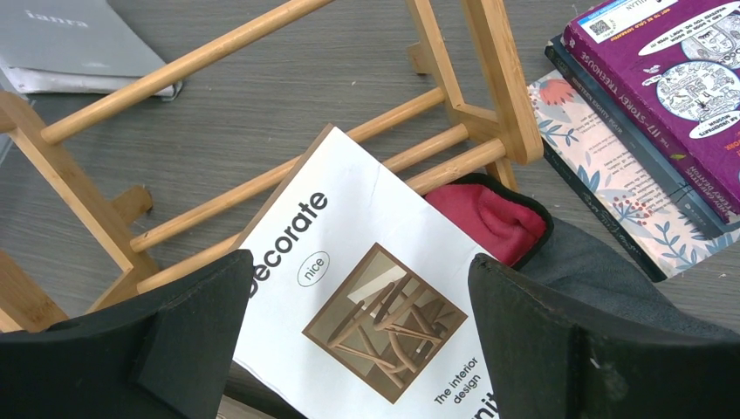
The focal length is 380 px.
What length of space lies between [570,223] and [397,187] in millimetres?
175

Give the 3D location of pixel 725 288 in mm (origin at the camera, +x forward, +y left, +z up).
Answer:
(284, -274, -56)

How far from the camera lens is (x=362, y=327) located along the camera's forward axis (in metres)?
0.24

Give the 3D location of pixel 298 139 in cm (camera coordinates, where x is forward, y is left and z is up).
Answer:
(41.4, 7.4, 8.2)

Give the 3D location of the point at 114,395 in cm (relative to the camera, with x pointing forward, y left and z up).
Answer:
(6.9, 4.6, -3.3)

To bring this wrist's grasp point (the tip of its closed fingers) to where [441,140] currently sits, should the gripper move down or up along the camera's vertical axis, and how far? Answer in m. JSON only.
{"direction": "up", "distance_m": 0.082}

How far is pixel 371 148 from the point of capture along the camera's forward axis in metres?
0.39

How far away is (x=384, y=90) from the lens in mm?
411

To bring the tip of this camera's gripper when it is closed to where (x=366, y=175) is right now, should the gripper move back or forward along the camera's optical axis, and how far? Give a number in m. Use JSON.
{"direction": "forward", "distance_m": 0.079}

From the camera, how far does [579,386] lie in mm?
73

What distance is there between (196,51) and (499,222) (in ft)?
0.96

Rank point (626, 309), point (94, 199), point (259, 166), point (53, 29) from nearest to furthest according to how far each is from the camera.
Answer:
point (626, 309) < point (94, 199) < point (259, 166) < point (53, 29)

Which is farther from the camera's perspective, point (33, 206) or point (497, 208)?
point (33, 206)

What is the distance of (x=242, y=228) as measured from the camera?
0.39 meters

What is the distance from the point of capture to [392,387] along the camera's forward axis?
9.51 inches

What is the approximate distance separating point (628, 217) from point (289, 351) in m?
0.28

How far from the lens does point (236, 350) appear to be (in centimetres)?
23.8

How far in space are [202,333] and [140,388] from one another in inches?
1.13

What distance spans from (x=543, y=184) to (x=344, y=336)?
0.23 m

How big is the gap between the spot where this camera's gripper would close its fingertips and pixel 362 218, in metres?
0.08

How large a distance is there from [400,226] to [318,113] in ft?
0.77

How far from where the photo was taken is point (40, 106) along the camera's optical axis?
524mm

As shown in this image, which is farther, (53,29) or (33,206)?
(53,29)

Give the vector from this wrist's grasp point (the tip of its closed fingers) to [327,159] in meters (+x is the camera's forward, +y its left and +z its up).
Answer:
(0.077, 0.020, 0.051)

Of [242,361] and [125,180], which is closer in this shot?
[242,361]

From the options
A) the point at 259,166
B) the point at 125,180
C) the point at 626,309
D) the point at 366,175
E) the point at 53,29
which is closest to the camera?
the point at 366,175

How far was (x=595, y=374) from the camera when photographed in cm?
6.8
